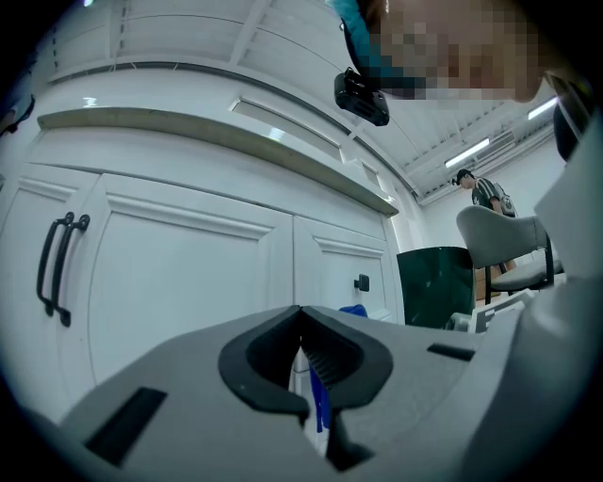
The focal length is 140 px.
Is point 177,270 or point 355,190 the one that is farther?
point 355,190

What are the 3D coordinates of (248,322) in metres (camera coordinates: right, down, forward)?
(-0.033, 0.051, 0.077)

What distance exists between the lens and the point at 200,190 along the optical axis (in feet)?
0.510

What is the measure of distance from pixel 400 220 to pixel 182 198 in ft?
10.520

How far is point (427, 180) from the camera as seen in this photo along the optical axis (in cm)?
286.6

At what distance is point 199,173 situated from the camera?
15.9cm

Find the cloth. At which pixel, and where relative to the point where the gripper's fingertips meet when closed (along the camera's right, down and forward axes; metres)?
[353,310], offset (0.046, 0.021, 0.025)

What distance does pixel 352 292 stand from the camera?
24.6 cm

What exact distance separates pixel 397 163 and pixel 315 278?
11.943 ft

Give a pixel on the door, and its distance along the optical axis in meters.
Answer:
(189, 274), 0.128 meters

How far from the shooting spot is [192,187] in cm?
15.0

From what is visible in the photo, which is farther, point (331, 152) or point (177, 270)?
point (331, 152)

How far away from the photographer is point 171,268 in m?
0.118

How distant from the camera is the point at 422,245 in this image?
2682 millimetres

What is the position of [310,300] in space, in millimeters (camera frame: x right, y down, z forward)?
(12, 86, 188)

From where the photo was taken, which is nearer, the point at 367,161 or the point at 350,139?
the point at 350,139

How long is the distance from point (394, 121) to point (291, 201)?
2.990 meters

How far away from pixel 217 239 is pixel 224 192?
0.066 meters

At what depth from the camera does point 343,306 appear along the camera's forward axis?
0.223 meters
